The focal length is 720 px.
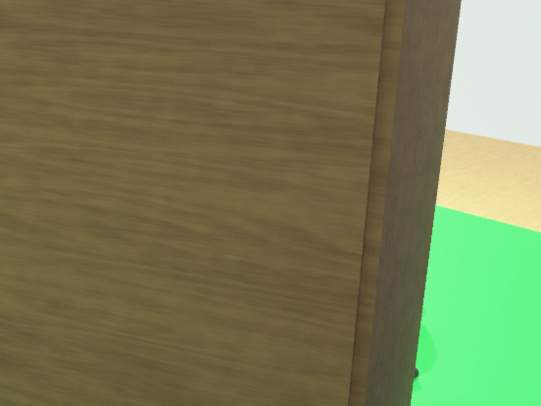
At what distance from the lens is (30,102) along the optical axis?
1.098 feet

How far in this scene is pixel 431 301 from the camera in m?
0.862

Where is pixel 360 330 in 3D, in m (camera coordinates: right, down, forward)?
(0.039, 0.056, 0.315)

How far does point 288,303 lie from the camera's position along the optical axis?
0.319 meters

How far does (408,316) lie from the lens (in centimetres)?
45.4

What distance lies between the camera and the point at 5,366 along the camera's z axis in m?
0.388

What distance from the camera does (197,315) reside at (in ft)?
1.106

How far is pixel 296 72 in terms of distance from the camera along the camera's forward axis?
28.9cm

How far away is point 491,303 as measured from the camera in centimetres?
86.4

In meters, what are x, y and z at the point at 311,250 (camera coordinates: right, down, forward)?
(0.017, 0.020, 0.309)

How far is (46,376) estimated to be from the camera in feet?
1.247
